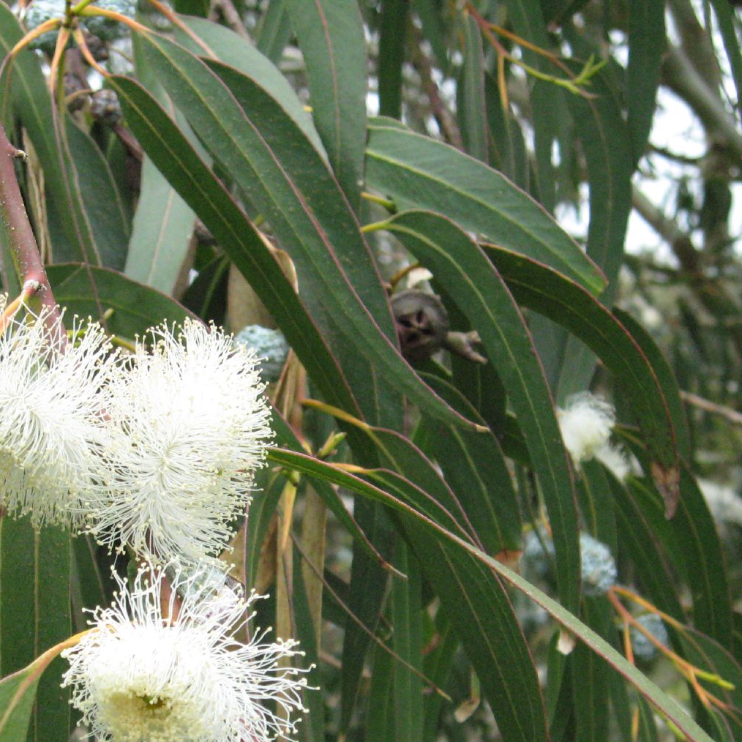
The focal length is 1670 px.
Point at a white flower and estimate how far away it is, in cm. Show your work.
Pixel: (181, 685)
Edges: (77, 646), (293, 727)
Apparent size = sqrt((293 - 77)**2 + (727 - 646)**2) = 231 px
Real size ~ 4.5 cm
Distance from the camera = focal length * real size / apparent size = 1670 * 4.5 / 231 = 32.5 cm
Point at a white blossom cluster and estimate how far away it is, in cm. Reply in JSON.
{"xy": [137, 501], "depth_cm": 34.6}
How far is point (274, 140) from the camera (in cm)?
38.7
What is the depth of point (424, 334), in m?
0.461
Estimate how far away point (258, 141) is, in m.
0.385
